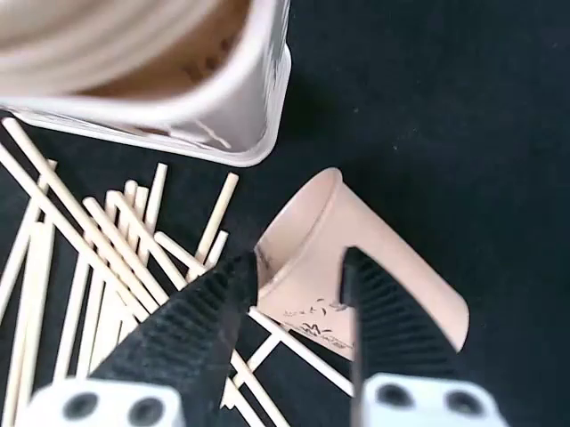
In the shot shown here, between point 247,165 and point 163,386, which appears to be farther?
point 247,165

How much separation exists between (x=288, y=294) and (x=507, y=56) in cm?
17.2

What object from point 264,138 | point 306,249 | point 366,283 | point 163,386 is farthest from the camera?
point 264,138

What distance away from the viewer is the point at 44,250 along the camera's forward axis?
219mm

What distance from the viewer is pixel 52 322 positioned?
0.224 metres

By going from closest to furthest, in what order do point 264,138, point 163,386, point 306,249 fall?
point 163,386, point 306,249, point 264,138

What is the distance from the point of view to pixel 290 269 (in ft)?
0.470

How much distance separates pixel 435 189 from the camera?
21.7cm

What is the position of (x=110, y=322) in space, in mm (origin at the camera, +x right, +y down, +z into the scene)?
(-93, 63, 222)

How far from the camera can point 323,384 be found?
226 millimetres

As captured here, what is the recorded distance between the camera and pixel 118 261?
8.63 inches

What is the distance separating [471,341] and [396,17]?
0.179 m

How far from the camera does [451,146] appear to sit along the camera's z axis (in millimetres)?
215

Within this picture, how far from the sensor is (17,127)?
215 millimetres

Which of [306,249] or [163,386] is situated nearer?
[163,386]

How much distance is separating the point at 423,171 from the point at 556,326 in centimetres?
11.4

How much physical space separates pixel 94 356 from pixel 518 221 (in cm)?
24.2

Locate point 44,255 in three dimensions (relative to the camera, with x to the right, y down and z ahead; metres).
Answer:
(-0.127, 0.026, 0.219)

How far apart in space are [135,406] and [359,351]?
47 millimetres

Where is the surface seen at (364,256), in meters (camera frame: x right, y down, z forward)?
(0.027, 0.016, 0.129)

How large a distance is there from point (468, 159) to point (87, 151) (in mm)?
203

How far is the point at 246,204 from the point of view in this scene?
0.716ft

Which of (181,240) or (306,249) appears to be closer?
(306,249)
